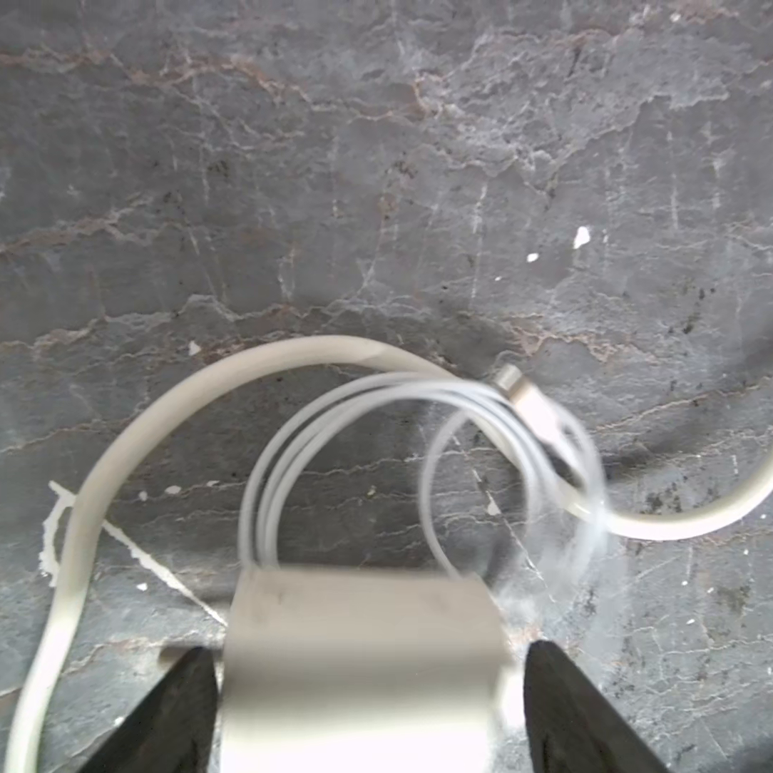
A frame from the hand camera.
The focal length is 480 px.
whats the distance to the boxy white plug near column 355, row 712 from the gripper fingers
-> 0.5 centimetres
